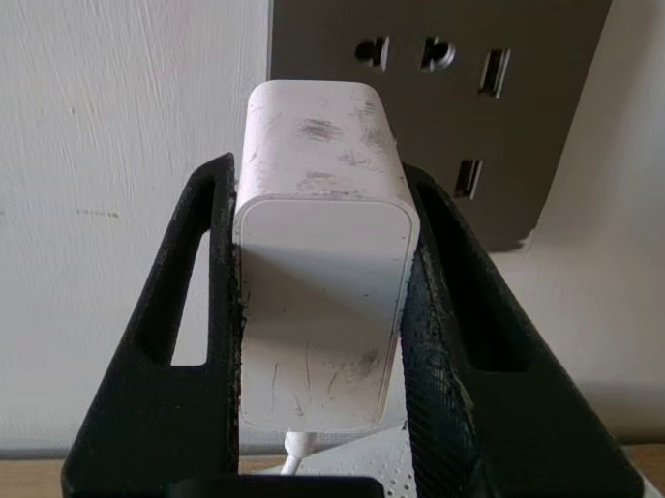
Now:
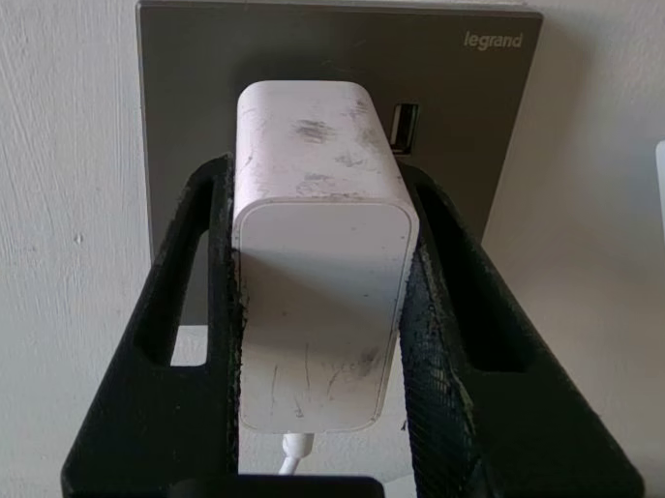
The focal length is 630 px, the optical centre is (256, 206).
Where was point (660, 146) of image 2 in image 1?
out of view
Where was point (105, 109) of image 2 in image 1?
[228, 58]
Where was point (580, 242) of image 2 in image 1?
[641, 180]
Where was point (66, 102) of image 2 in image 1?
[194, 53]
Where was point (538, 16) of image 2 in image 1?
out of view
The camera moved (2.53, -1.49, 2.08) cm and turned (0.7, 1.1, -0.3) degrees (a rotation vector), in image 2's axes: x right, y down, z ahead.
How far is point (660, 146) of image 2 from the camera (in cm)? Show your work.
In image 1: out of view, so can't triangulate
Estimated depth ~ 15.6 cm
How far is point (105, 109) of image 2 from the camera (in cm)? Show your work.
In image 1: (228, 58)
Lens distortion: small
With the camera's turn undone = (228, 58) rotated by (-0.7, -1.1, 0.3) degrees = (217, 66)
Parallax in x = 217 - 105 = 112 px
Pixels from centre = 217 - 256 = -39 px
Depth = (focal length * move right - pixels from centre * move ahead) / parallax = (630 * 2.53 - (-39) * 2.08) / 112 = (1593.9 - (-81.12)) / 112 = 1675.02 / 112 = 15.0 cm
